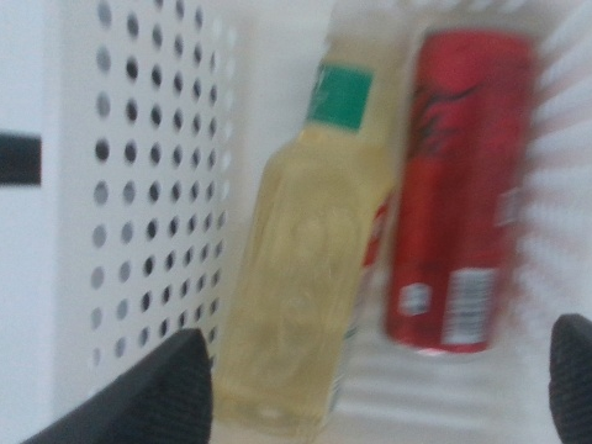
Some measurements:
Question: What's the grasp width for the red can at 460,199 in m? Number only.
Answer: 0.049

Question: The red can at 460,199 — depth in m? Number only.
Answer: 0.244

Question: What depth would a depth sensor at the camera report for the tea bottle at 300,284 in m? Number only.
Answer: 0.234

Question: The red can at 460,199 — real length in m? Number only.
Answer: 0.144

